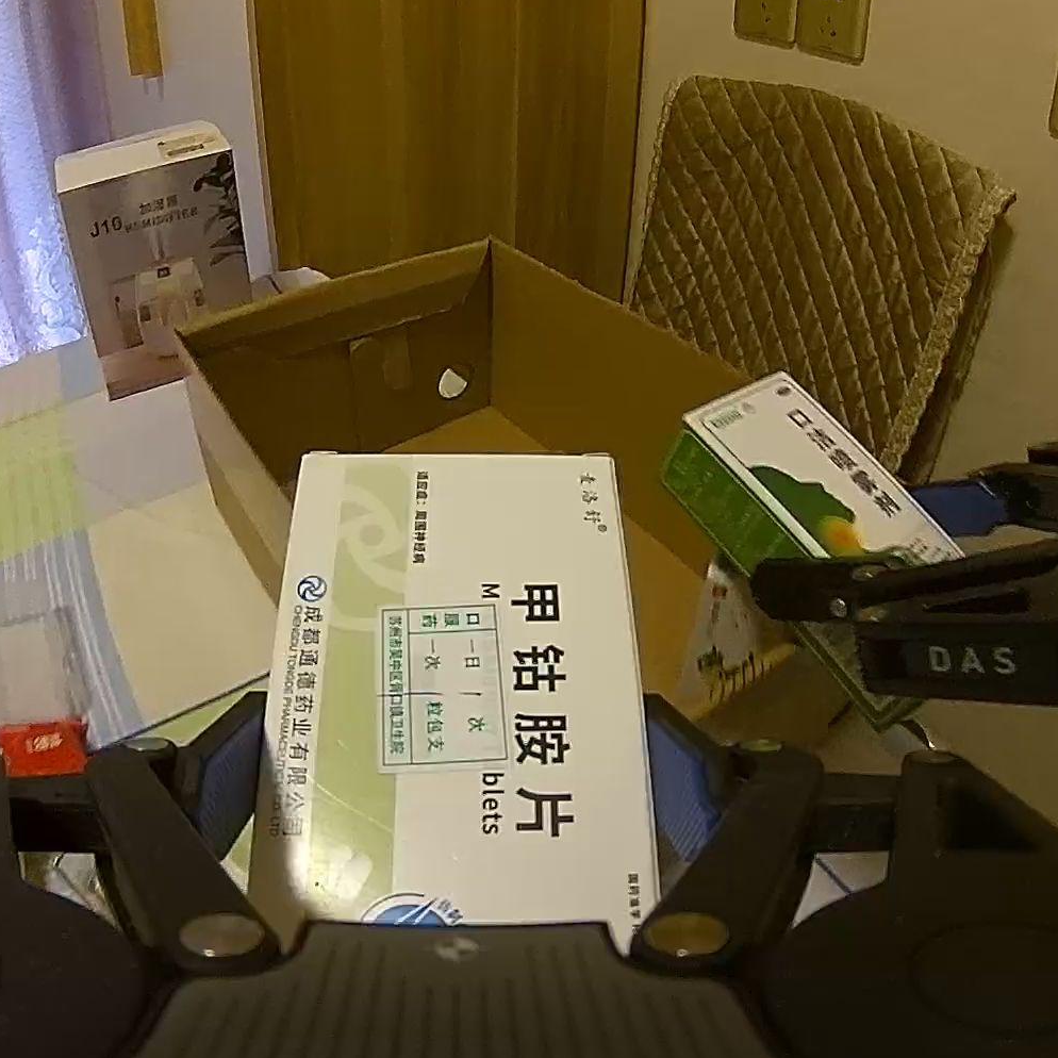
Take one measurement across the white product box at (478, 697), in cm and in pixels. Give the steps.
Real span ≈ 6.8 cm
Edge pixels: (270, 691), (641, 702)
Apparent span = √((641 - 270)² + (702 - 691)²) = 371 px
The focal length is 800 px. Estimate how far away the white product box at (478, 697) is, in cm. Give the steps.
Depth = focal length × real span / apparent span = 800 × 6.8 / 371 = 14.7 cm
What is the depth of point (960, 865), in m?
0.06
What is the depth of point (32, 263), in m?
1.30
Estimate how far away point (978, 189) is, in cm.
54.7
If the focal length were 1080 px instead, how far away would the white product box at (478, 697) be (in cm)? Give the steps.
Depth = focal length × real span / apparent span = 1080 × 6.8 / 371 = 19.8 cm
